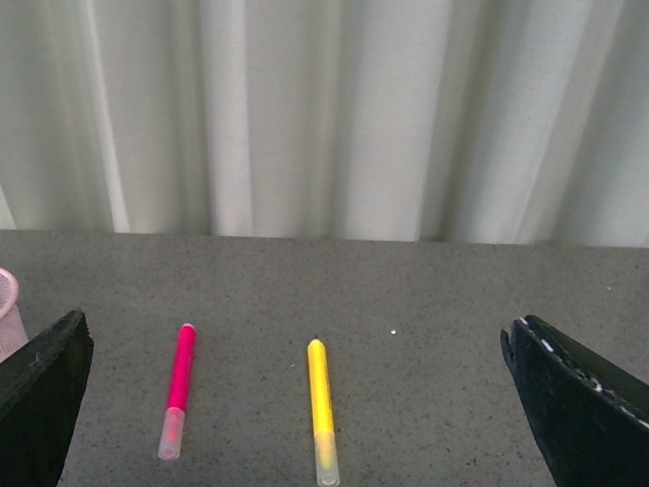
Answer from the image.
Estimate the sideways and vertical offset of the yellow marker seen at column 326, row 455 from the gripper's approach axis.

Shift 48mm right and 265mm down.

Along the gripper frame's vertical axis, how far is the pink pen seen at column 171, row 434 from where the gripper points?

The gripper should go 268mm down.

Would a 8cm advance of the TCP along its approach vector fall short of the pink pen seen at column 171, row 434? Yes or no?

Yes

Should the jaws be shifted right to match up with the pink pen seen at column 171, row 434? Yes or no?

No

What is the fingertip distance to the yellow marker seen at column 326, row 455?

That's about 315mm.

